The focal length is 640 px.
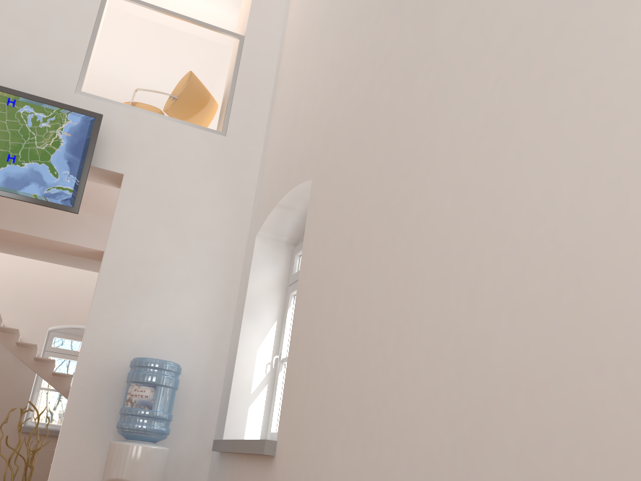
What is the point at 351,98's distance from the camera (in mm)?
3752

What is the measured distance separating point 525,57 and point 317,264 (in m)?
1.82

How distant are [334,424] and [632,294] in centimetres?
172

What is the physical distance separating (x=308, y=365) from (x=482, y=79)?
174cm

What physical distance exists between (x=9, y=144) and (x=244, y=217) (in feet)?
6.33

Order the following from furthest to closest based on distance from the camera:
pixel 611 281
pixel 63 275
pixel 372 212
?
pixel 63 275 → pixel 372 212 → pixel 611 281

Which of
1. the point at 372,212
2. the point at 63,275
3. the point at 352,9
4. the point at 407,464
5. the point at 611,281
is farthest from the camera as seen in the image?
the point at 63,275

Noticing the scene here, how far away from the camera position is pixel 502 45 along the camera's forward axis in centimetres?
226

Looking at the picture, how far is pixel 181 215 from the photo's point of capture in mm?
5430

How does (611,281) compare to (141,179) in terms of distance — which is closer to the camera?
(611,281)

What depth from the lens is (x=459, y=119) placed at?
243 centimetres

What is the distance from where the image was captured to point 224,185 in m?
5.65

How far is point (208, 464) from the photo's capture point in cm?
495

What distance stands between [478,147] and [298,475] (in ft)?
6.09

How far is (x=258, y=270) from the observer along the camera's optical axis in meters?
5.22

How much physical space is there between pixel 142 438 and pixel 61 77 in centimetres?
304

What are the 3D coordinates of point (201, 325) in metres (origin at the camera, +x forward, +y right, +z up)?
(5.23, -0.97, -0.69)

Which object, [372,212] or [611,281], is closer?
[611,281]

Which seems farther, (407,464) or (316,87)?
(316,87)

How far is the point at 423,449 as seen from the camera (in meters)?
2.13

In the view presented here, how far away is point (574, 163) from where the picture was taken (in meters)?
1.75

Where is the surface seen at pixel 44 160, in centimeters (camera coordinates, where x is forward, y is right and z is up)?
(499, -214, 62)

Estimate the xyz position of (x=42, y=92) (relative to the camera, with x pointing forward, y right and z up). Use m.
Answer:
(5.29, -2.29, 1.22)
